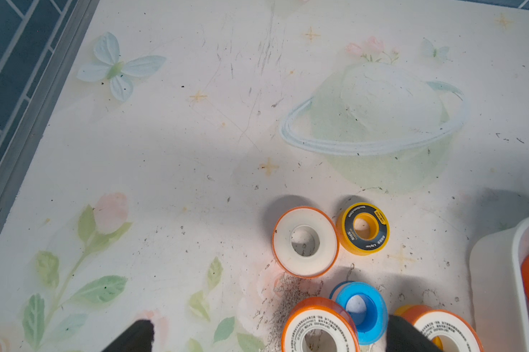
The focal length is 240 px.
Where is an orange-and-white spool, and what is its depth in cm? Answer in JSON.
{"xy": [319, 345], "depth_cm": 25.2}
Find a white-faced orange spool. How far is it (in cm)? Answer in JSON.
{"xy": [441, 325], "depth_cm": 22.4}
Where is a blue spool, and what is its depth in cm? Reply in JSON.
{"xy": [372, 322], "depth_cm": 24.7}
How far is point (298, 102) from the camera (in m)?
0.337
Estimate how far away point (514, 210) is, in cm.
30.7
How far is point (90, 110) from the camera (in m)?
0.321
